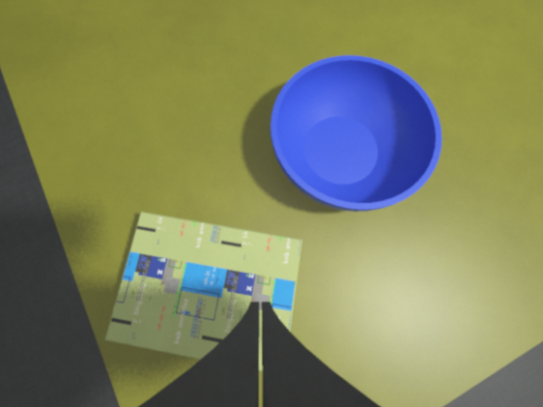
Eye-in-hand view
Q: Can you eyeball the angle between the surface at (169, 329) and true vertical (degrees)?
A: ~90°.
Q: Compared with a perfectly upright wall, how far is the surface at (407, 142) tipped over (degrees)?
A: ~39°.
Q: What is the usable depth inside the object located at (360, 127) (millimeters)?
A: ~32 mm.
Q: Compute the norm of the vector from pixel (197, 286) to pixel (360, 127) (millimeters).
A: ~150 mm.
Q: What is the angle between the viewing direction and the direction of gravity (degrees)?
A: ~14°.
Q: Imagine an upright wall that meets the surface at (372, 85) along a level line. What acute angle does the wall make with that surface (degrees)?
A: ~26°.
